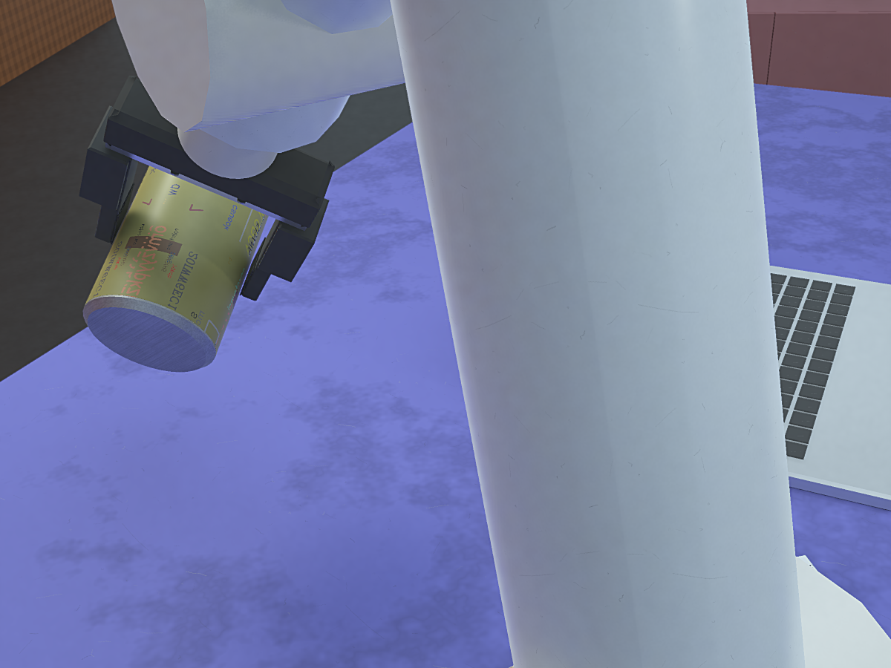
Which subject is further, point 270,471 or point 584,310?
point 270,471

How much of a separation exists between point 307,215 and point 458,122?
0.29m

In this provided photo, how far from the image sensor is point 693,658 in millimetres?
256

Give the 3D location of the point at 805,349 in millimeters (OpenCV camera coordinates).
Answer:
(278, 12, 813)

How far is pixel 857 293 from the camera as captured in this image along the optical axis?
2.916 feet

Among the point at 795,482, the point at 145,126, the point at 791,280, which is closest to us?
the point at 145,126

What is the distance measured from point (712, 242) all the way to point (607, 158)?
0.104 ft

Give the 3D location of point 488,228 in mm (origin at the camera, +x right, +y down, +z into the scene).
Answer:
(10, -23, 235)

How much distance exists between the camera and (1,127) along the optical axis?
3.86 m

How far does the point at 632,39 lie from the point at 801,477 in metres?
0.53

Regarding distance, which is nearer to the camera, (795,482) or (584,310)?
(584,310)

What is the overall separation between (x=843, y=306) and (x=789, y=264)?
4.23 inches

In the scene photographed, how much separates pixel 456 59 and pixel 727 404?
99 mm

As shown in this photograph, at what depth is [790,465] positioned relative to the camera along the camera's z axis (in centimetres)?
69.1

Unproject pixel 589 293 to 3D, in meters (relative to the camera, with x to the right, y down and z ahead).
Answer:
(0.031, -0.009, 0.228)

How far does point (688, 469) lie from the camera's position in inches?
9.51

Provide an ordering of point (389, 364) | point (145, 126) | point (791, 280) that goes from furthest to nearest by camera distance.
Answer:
point (791, 280), point (389, 364), point (145, 126)

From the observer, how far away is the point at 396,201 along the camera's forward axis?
1129mm

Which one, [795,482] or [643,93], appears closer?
[643,93]

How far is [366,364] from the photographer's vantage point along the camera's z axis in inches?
33.15

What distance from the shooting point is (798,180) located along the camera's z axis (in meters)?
1.14

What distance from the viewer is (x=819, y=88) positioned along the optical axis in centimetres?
220.7

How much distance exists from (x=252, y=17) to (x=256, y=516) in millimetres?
415
